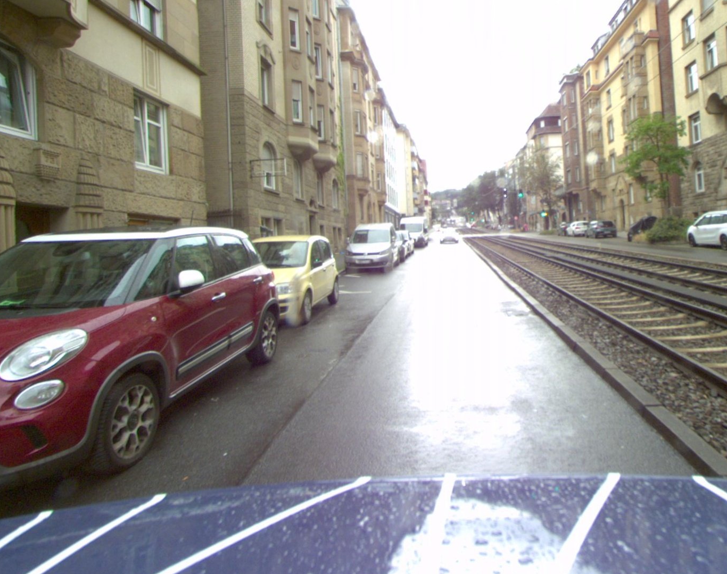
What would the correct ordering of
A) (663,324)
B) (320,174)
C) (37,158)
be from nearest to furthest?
(663,324), (37,158), (320,174)

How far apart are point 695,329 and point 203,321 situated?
270 inches

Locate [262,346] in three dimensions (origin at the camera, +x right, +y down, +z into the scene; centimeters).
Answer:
(-112, 66, 617)

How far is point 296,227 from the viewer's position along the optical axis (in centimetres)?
2201

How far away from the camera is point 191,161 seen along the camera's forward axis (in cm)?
1368

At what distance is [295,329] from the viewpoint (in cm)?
863

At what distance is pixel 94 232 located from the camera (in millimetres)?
10153

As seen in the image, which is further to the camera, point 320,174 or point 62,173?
point 320,174

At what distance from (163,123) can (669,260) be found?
1582cm

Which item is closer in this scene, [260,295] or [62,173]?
[260,295]

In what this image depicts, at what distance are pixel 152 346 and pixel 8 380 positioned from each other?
2.93 ft

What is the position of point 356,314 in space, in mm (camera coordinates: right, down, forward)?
(-46, 511, 10076)

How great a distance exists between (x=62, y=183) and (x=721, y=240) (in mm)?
21792

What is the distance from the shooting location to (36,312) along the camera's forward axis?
5127 mm

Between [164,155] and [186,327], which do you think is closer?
[186,327]

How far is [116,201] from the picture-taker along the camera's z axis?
35.8 feet

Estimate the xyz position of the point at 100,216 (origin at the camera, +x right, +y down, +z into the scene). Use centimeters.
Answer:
(-500, -147, 1055)

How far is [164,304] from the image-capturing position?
13.6 feet

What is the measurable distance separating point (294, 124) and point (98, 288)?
57.0ft

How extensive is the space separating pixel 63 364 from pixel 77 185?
7606 mm

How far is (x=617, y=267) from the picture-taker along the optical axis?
47.5 ft

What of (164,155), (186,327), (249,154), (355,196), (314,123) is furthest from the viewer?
(355,196)

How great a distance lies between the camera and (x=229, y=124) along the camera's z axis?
1716 cm
